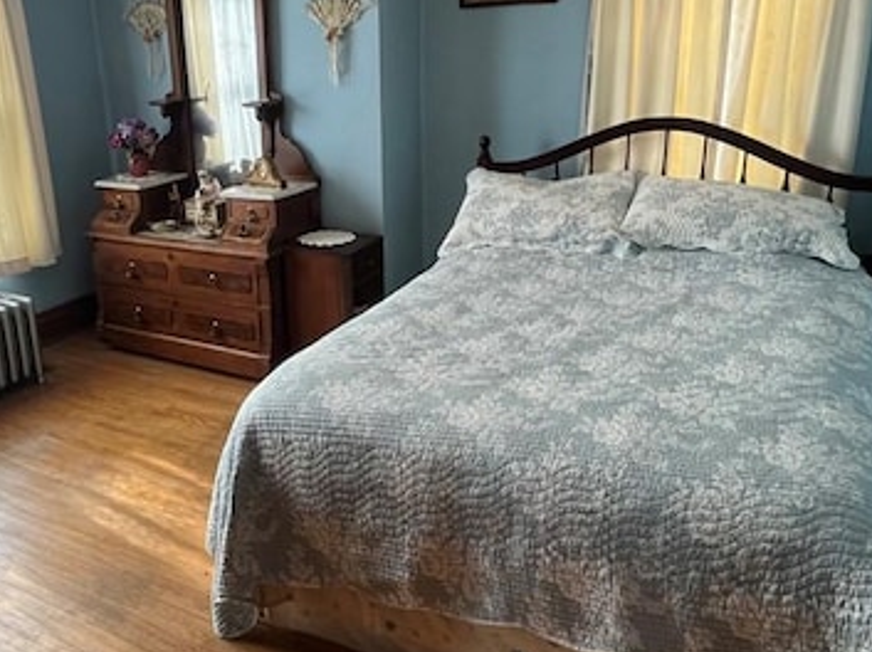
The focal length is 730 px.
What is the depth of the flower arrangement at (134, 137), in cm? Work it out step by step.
Opposite edges: (109, 135), (160, 135)
True size ≈ 26.6 cm
Size in the image = 160 - 109 = 51 px
Depth = focal length * true size / size in the image = 730 * 26.6 / 51 = 380.7 cm
